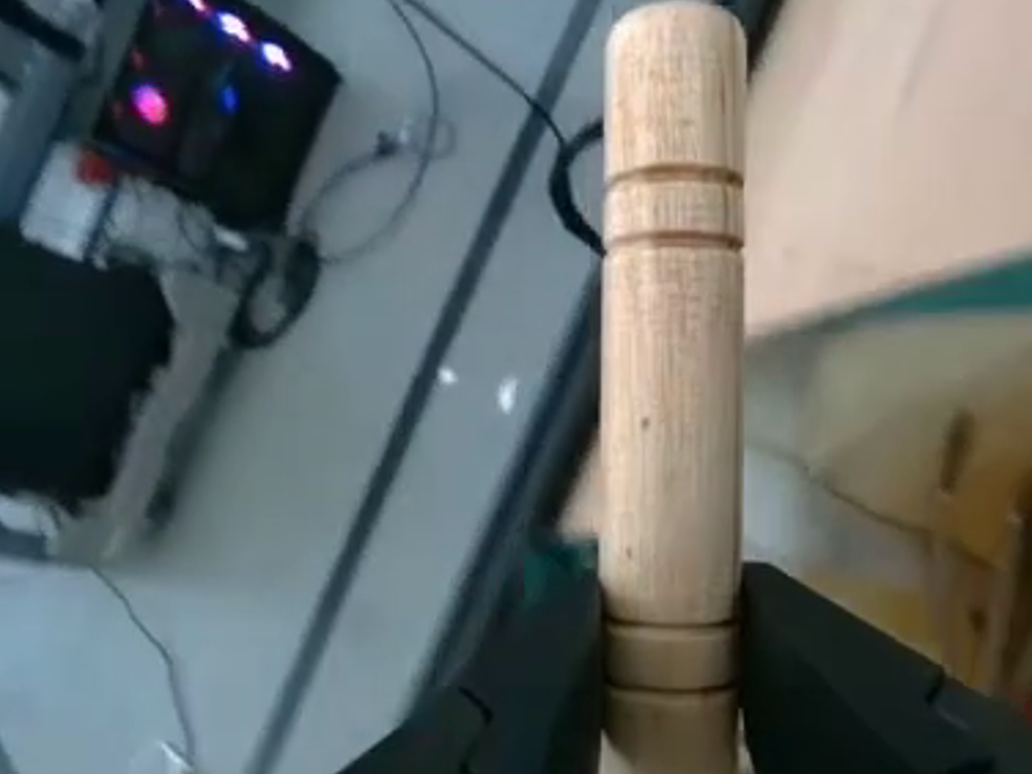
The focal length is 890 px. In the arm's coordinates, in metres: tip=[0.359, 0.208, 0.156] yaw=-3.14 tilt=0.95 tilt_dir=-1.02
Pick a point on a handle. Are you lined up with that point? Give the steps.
Handle: at (673, 380)
Where the gripper would land if lowered vertically: (981, 723)
Gap right in the image ≈ 0.014 m (measured parallel to the ground, though from here the point appears left of the landing spot)
Gap up in the image ≈ 0.018 m
Image right, in the arm's axes = (cos(yaw), sin(yaw)) = (cos(-3.14), sin(-3.14)) = (-1.000, -0.002)
Image up, in the arm's axes = (-sin(yaw), cos(yaw)) = (0.002, -1.000)
Move = gap right · image right + gap up · image up = 0.014 · (-1.000, -0.002) + 0.018 · (0.002, -1.000) = (-0.014, -0.018) m
Target = tip + move = (0.359, 0.208) + (-0.014, -0.018) = (0.345, 0.190) m
Distance to move = √((-0.014)² + (-0.018)²) = 0.023 m
Lined up (within 0.02 m)? 0.023 ≥ 0.02, so no
